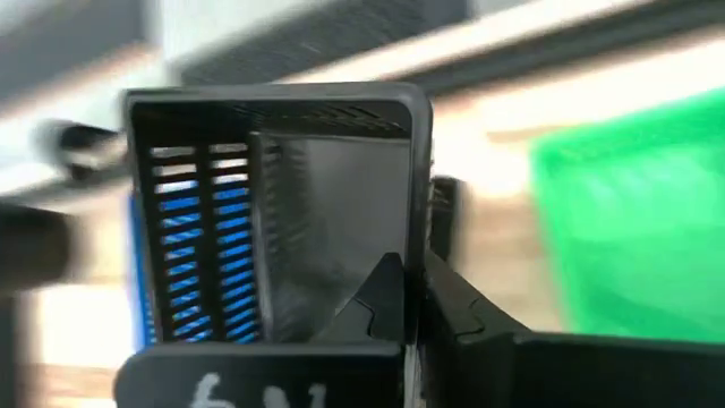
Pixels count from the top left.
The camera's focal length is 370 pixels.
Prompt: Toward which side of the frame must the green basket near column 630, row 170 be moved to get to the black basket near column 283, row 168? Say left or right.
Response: left

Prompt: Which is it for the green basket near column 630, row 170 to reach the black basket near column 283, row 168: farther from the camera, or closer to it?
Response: closer

